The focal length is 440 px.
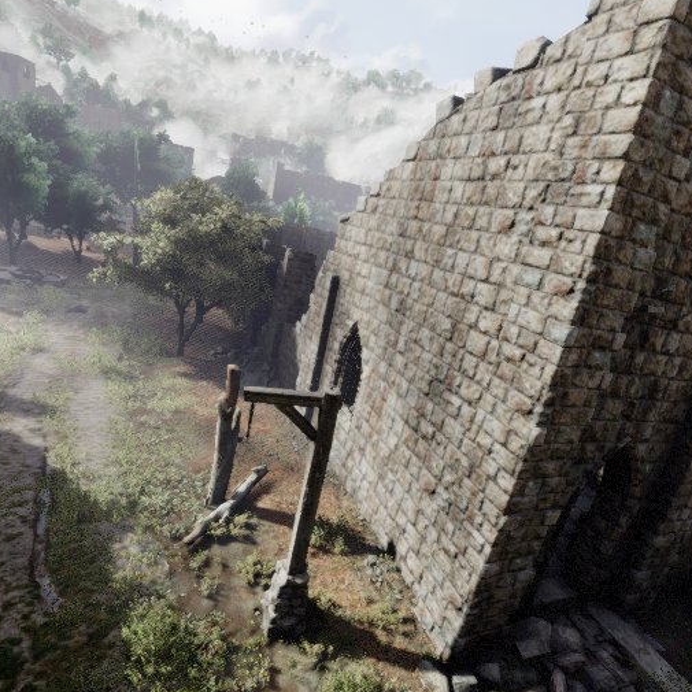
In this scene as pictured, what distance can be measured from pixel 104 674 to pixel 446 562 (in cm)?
595

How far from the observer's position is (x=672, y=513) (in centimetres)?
949

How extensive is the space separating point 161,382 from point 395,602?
42.8ft

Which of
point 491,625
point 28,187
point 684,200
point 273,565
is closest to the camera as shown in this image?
point 684,200

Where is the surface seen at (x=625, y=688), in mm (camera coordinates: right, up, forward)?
(5362, -6545, 8238)

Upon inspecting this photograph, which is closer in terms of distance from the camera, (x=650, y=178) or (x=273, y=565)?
(x=650, y=178)

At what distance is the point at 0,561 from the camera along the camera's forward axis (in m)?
8.72

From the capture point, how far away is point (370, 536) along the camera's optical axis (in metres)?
11.4

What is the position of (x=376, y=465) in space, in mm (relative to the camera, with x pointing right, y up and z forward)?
(845, -3218, 11863)

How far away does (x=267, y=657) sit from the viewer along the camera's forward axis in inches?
298

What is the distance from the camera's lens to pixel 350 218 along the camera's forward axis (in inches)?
572

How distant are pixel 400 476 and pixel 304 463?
447 centimetres

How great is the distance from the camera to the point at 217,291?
1962cm

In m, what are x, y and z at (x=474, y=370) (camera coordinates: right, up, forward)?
(2.57, -0.48, 8.61)

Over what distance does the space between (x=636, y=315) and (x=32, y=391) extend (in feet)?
56.4

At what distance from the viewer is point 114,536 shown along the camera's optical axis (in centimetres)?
980

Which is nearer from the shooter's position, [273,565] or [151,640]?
[151,640]

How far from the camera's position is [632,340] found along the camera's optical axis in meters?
7.64

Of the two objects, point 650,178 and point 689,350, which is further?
point 689,350

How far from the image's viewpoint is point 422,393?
10.2 m

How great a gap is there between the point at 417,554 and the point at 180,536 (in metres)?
5.40

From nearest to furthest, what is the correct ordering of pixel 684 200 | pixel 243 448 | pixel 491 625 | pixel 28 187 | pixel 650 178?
1. pixel 650 178
2. pixel 684 200
3. pixel 491 625
4. pixel 243 448
5. pixel 28 187

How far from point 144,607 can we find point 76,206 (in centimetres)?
3649
